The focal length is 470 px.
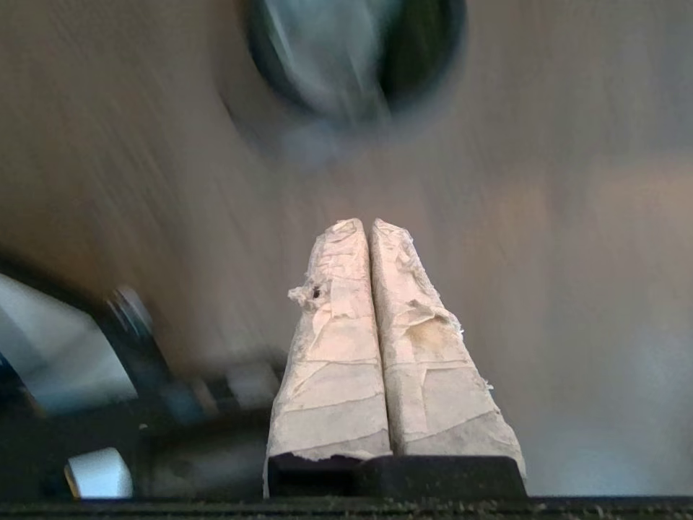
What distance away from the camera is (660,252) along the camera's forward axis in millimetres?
978

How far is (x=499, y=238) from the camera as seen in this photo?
0.878 metres

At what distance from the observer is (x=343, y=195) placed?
78.0cm

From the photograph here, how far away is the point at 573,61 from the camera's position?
0.875 m

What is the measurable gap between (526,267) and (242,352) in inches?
21.68

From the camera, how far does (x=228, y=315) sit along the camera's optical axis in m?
0.762

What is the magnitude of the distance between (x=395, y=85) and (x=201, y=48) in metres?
0.339

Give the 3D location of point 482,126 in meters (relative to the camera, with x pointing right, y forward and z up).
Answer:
(0.244, 0.850, 0.239)

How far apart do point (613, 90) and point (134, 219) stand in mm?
897

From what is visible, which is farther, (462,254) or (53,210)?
(462,254)

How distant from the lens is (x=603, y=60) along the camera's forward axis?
890 mm

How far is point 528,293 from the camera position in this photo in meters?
0.915

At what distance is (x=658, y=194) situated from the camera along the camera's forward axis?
951mm

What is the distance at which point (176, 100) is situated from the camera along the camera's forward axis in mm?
680

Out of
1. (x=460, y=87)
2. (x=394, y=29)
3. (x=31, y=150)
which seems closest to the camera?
(x=394, y=29)

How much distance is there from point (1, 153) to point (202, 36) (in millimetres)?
326

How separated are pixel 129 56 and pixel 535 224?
0.742 metres

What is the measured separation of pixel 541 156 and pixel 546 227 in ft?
0.435

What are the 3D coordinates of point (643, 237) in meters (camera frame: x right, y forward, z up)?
(0.595, 0.958, 0.045)

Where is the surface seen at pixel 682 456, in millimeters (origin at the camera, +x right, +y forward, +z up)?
(810, 1153, -475)

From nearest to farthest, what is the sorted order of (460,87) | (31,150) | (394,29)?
(394,29)
(31,150)
(460,87)

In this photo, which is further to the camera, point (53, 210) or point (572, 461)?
point (572, 461)

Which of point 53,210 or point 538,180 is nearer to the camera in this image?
point 53,210
